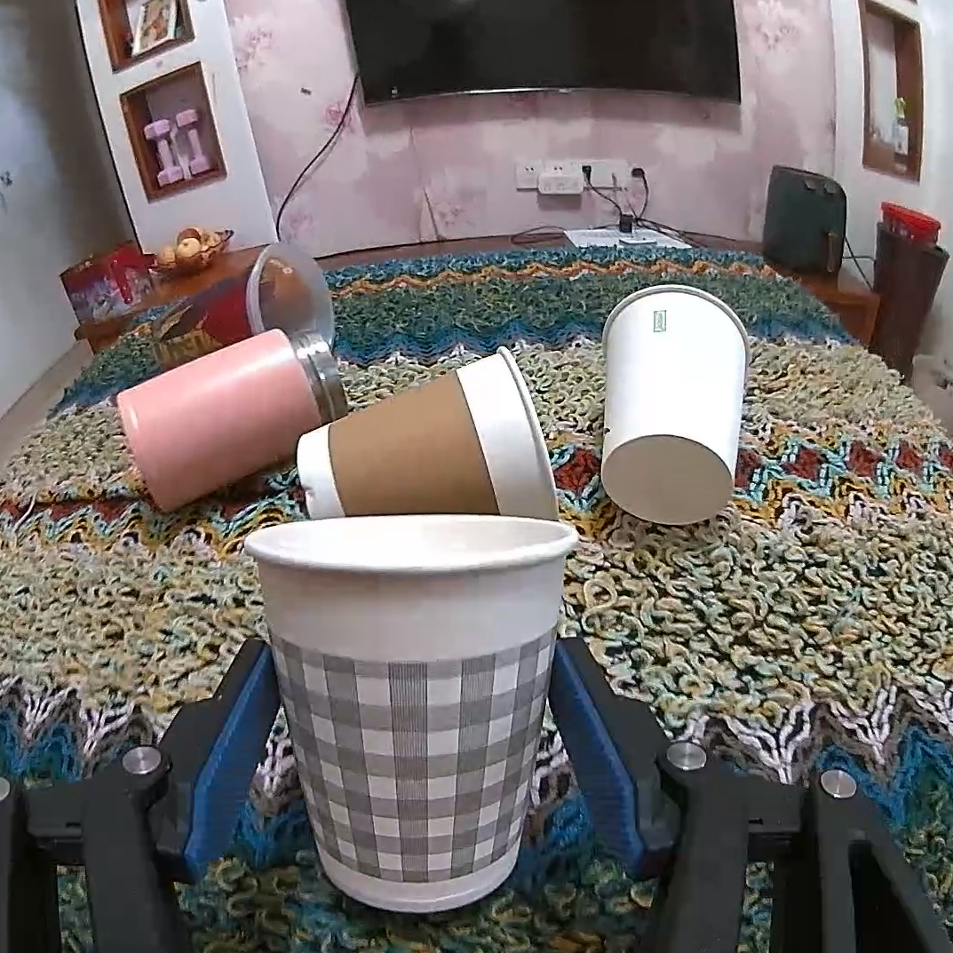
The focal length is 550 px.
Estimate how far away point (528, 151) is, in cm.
128.4
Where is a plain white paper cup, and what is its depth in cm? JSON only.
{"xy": [671, 405], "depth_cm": 17.8}
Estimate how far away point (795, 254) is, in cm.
112.7
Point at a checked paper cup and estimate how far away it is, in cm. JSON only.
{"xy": [422, 716], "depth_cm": 8.8}
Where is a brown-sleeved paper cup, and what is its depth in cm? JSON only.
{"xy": [426, 449], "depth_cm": 17.7}
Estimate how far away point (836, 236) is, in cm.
101.8
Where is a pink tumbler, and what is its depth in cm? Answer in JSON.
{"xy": [222, 432], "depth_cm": 23.3}
